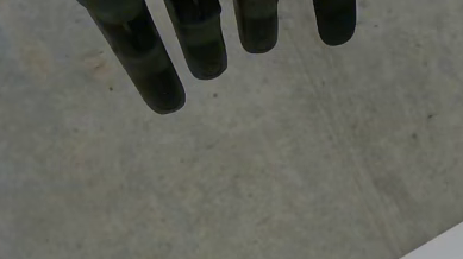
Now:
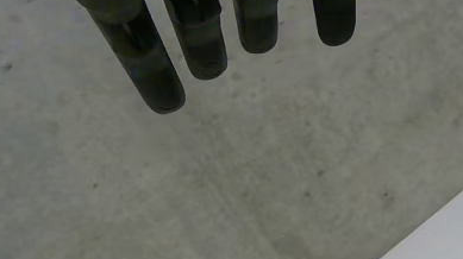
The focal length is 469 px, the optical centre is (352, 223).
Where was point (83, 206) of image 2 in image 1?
[203, 113]
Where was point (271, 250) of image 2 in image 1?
[371, 186]
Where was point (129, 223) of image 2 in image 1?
[241, 137]
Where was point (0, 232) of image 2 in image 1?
[127, 126]
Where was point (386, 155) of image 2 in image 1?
out of view
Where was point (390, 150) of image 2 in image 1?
out of view
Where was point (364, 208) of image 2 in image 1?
out of view
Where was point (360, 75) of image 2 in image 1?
out of view
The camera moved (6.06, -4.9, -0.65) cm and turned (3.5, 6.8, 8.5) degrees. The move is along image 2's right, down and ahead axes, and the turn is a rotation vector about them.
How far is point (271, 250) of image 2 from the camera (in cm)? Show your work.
Same point in image 1: (371, 186)
Lens distortion: small
With the camera's turn undone = (371, 186) rotated by (-3.5, -6.8, -8.5) degrees = (312, 216)
Shift in x = 312 - 271 = 41 px
Pixels from centre = 312 - 352 = -40 px
Depth = (focal length * move right - pixels from centre * move ahead) / shift = (469 * 6.06 - (-40) * (-0.65)) / 41 = (2842.14 - 26) / 41 = 2816.14 / 41 = 68.7 cm
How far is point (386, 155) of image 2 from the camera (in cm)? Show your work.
Same point in image 1: out of view, so can't triangulate
Depth by eye ~ 77.3 cm
